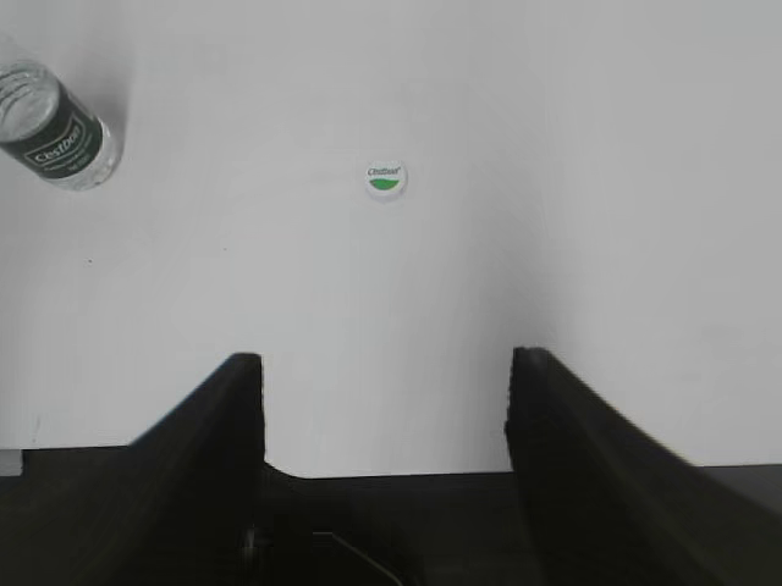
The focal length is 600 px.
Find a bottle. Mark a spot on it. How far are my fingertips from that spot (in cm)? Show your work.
Where the fingertips would meet: pixel (388, 396), depth ~ 12.1 cm
Bottle: pixel (50, 133), depth ~ 40.7 cm
Forward = object depth - fingertip depth = 40.7 - 12.1 = 28.6 cm
Right of the fingertips ~ -22.9 cm
Down from the fingertips ~ -11.8 cm
Distance = sqrt(forward**2 + right**2 + down**2) = sqrt(28.6**2 + (-22.9)**2 + (-11.8)**2) = 38.5 cm
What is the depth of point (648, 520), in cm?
6.6
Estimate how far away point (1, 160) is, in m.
0.48
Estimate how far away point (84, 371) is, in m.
0.42
